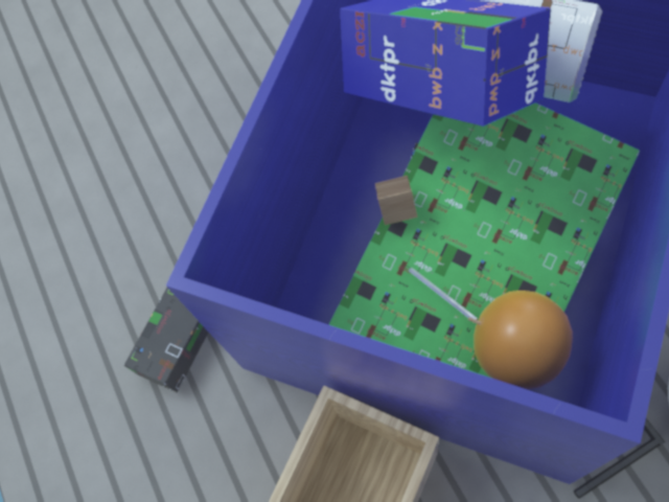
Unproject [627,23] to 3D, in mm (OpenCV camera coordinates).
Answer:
(264, -205, 665)

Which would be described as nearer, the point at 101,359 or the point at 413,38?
the point at 413,38

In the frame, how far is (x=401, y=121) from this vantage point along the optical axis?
76.1 centimetres

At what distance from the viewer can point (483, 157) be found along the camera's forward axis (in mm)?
616

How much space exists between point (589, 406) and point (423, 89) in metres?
0.274

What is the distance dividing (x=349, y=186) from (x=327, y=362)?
266 millimetres

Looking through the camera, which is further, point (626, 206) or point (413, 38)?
point (626, 206)

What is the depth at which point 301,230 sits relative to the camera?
70.2 centimetres

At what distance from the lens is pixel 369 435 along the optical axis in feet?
2.098

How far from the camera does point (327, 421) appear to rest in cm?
61.0

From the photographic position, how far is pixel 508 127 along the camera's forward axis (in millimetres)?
618

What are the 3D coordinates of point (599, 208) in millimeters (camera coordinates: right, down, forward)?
(218, -35, 607)

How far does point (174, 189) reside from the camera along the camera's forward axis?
0.764 metres

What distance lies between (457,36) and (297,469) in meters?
0.338

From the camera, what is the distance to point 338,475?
0.629m

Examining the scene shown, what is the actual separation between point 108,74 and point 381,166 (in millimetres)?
340

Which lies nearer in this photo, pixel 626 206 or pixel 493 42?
pixel 493 42
